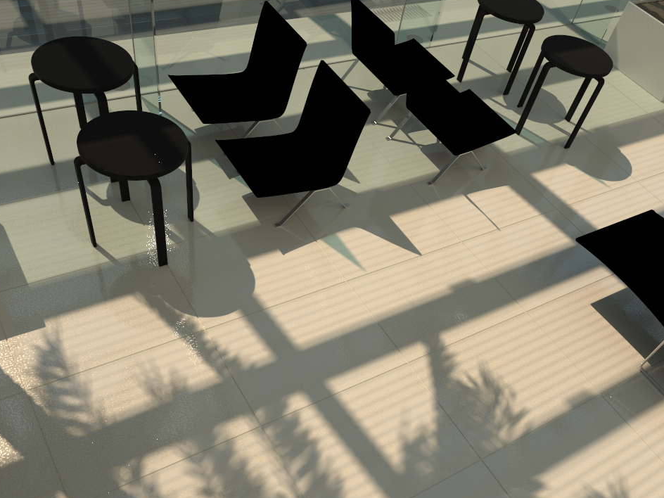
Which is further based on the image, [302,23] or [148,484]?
[302,23]

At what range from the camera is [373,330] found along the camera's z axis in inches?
170

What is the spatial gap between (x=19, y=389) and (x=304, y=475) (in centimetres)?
177

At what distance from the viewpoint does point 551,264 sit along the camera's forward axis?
5.11 metres

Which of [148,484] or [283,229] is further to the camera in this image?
[283,229]

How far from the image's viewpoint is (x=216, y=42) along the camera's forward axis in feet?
19.5

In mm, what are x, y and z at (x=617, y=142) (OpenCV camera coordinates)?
(2966, -1087, 6634)

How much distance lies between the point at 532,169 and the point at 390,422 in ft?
10.8

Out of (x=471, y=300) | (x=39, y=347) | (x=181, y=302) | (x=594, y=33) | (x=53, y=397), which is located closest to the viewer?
(x=53, y=397)

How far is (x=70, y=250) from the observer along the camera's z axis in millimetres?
4407

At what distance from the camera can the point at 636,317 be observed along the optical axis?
4.82 m

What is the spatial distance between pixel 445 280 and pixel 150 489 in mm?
2669

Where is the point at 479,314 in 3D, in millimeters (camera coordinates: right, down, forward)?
(1108, 485, 4585)

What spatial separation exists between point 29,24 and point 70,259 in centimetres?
191

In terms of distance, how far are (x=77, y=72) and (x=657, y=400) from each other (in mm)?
4708

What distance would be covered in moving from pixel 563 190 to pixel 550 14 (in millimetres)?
3255

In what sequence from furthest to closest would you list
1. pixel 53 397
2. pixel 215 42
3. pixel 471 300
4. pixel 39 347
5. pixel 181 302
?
pixel 215 42 > pixel 471 300 > pixel 181 302 > pixel 39 347 > pixel 53 397

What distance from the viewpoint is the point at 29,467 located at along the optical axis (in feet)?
10.6

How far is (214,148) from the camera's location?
5491 mm

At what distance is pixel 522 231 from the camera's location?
536cm

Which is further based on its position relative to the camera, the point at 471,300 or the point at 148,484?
the point at 471,300

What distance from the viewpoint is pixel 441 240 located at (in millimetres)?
5112

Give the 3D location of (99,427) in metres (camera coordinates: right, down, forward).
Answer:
(-1.36, 1.03, 3.47)
